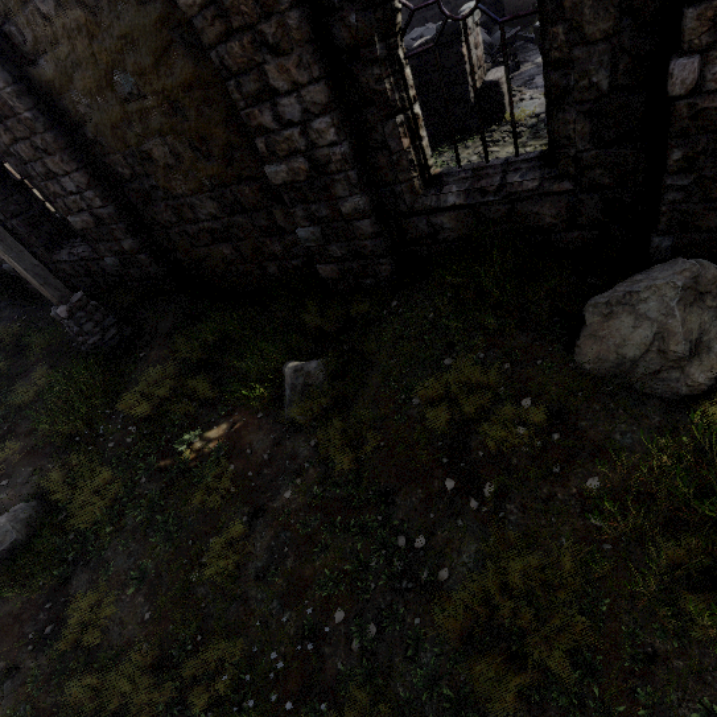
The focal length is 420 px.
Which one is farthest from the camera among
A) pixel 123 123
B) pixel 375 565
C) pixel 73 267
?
pixel 73 267

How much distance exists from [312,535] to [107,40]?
22.8 feet

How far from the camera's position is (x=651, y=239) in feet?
14.8

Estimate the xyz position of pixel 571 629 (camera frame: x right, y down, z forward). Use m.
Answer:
(1.54, 1.96, 2.92)

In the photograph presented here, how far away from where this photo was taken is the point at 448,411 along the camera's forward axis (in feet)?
14.7

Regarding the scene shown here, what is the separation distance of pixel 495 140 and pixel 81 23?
692 cm

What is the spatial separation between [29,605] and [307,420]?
4.18 meters

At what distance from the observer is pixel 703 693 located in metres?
2.46

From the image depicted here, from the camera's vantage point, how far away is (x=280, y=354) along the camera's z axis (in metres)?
7.31

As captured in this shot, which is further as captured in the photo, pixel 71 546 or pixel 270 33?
pixel 71 546

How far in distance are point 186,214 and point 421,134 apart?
15.2 feet

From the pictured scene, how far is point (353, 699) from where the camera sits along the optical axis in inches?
138

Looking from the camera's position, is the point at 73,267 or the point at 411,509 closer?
the point at 411,509

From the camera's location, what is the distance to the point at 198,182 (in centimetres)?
716

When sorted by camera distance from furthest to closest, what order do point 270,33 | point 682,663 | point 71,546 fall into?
1. point 71,546
2. point 270,33
3. point 682,663

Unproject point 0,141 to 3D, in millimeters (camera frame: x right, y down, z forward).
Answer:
(-6717, -4054, 8422)

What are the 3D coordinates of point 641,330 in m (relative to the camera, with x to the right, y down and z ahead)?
(2.68, -0.25, 3.89)

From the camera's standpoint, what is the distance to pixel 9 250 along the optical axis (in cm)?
745

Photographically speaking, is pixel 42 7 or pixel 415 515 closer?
pixel 415 515

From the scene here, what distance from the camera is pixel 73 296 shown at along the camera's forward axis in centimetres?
814

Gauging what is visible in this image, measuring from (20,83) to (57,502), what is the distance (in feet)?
21.5

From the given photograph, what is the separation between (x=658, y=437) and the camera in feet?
10.8

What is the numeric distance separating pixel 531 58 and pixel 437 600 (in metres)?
13.9
